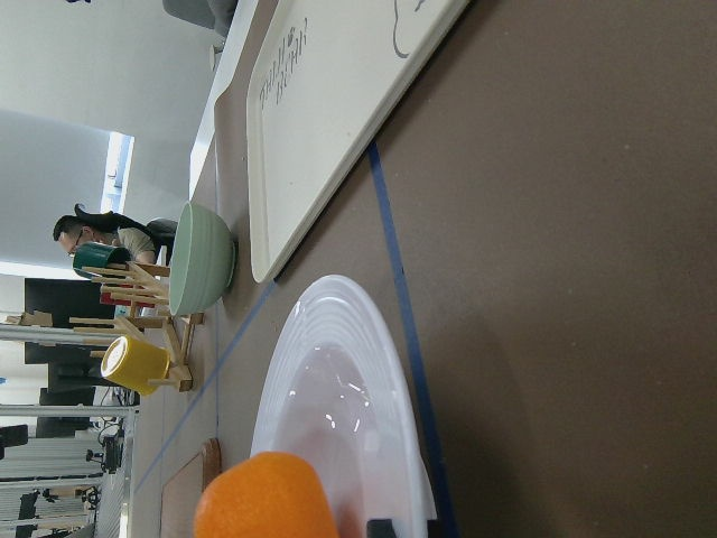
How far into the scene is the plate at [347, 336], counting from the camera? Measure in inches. Relative to the camera, the plate at [347, 336] sits at a depth of 8.8 in.
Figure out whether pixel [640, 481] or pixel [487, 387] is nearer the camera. Depth-wise, of pixel [487, 387] and pixel [640, 481], the nearer is pixel [640, 481].
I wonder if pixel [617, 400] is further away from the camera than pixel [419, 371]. no
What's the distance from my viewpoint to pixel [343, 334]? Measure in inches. Looking through the camera, pixel [343, 334] is about 9.0 in away.
